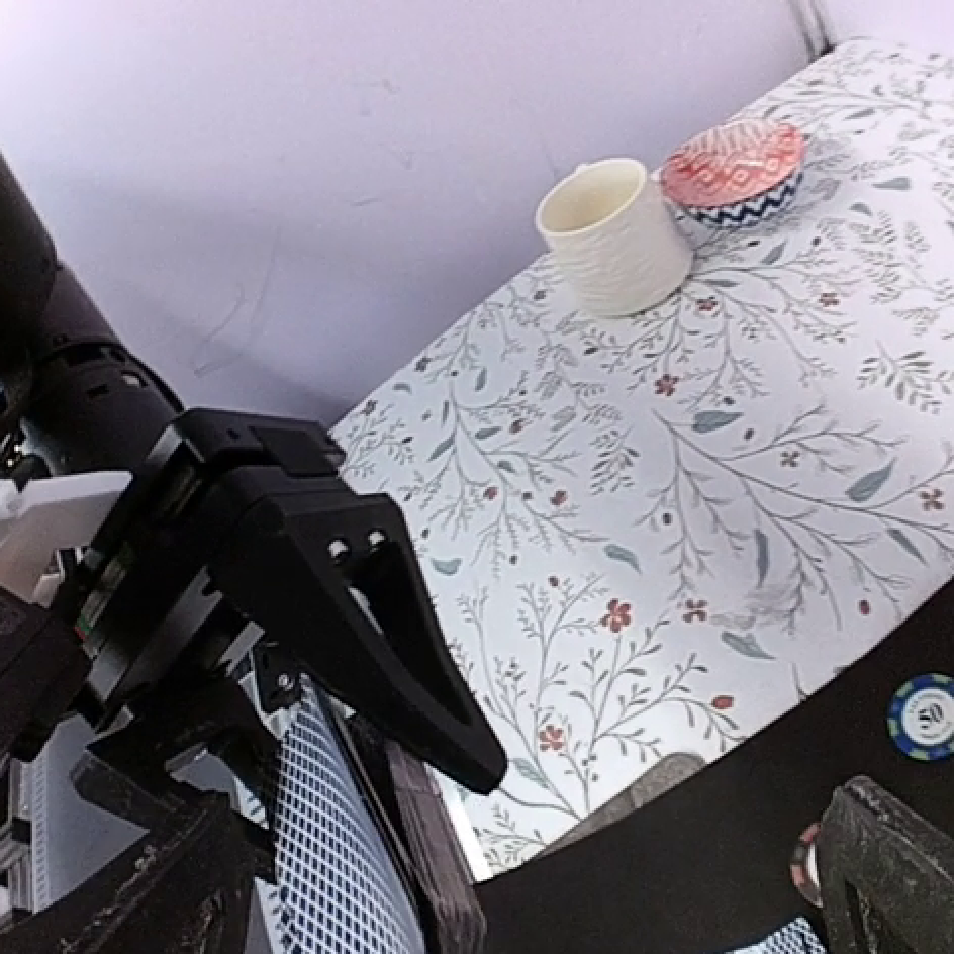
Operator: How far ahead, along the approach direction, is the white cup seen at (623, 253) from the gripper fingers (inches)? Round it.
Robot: 17 in
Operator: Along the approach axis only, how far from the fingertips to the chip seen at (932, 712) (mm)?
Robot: 129 mm
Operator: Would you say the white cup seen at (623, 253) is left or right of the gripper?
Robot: Right
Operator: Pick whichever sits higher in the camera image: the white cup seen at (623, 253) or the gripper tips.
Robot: The white cup seen at (623, 253)
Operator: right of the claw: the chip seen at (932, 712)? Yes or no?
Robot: Yes
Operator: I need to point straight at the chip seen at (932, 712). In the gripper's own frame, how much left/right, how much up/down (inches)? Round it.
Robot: Right: 7 in, down: 5 in
